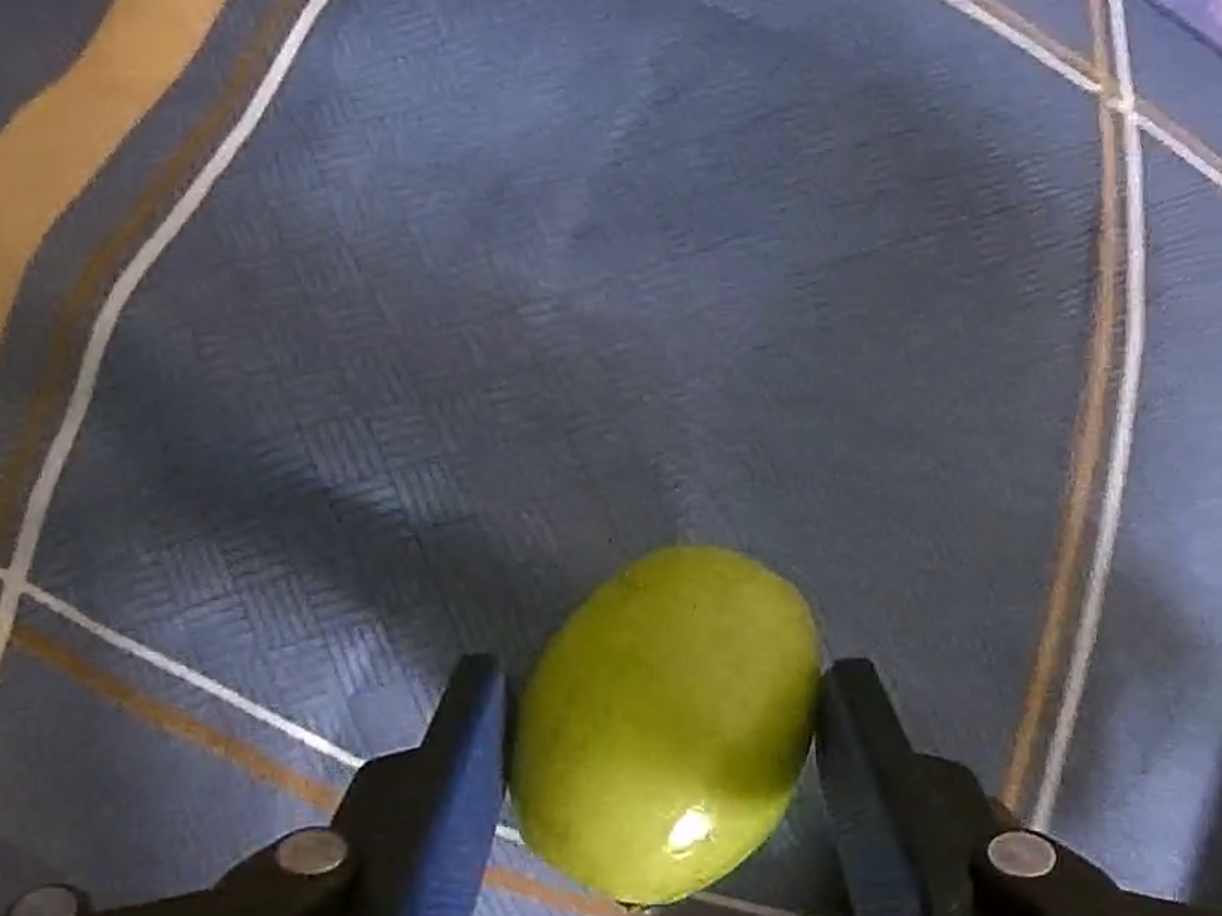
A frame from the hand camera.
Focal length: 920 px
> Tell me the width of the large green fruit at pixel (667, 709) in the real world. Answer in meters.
Looks like 0.036 m.
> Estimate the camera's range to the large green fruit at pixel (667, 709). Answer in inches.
Close to 4.1 in.
